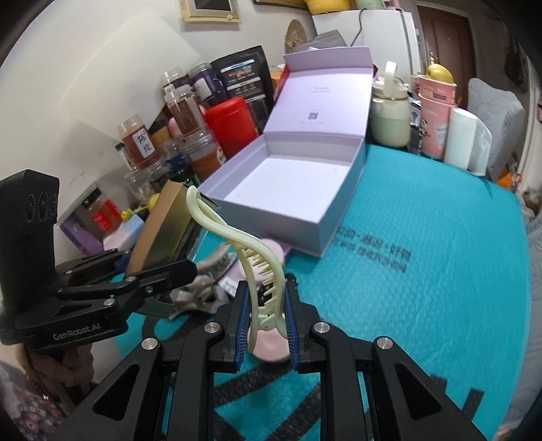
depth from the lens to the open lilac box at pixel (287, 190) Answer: 0.35 m
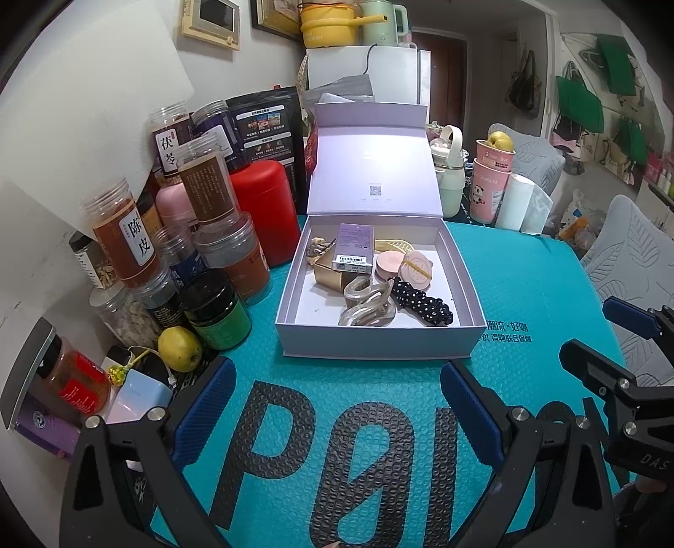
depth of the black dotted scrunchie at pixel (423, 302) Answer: 0.31 m
